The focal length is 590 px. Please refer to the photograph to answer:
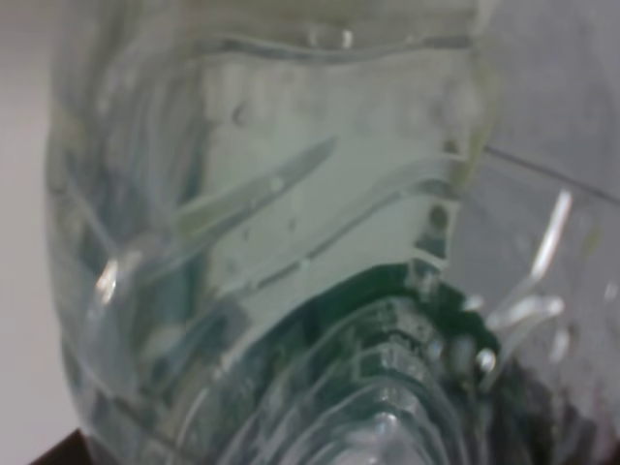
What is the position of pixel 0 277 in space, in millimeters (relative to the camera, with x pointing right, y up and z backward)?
(-109, -16, -209)

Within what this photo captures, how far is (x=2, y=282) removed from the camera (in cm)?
21.0

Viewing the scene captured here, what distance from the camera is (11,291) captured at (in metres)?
0.213

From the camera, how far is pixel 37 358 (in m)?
0.228

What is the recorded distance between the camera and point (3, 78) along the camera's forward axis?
198 millimetres

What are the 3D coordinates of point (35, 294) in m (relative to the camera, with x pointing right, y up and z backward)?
(-0.102, -0.023, -0.220)

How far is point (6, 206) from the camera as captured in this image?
20.4cm

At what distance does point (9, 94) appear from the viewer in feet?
0.655

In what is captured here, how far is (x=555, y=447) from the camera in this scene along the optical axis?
3.74 inches

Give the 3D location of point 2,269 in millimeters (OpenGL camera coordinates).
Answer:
(-108, -13, -209)

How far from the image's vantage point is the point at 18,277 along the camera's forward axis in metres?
0.214

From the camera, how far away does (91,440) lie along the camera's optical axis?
0.090 metres
